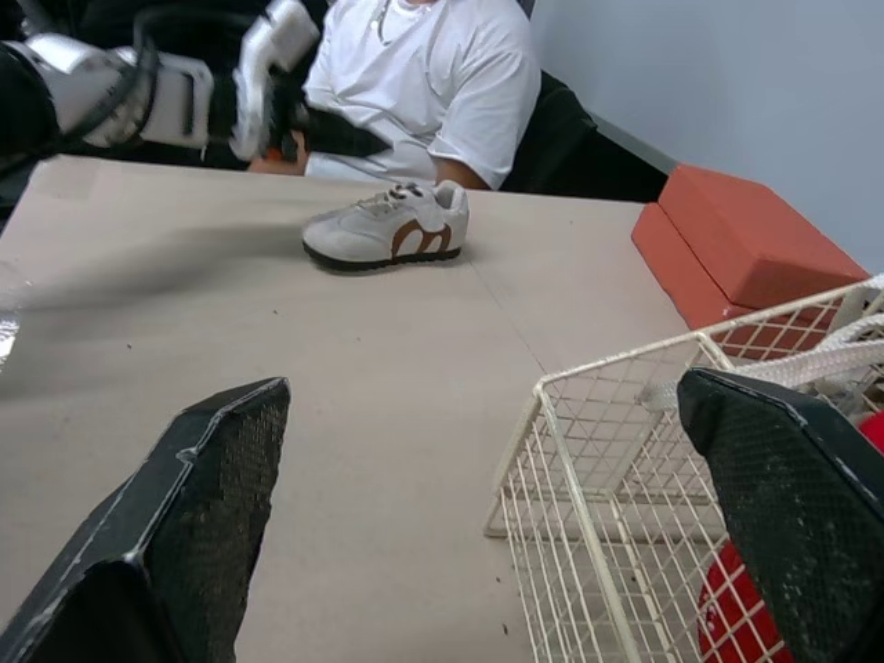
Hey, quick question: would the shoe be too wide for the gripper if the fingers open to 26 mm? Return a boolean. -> true
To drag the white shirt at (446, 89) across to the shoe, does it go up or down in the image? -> down
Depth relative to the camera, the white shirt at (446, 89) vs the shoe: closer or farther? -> farther
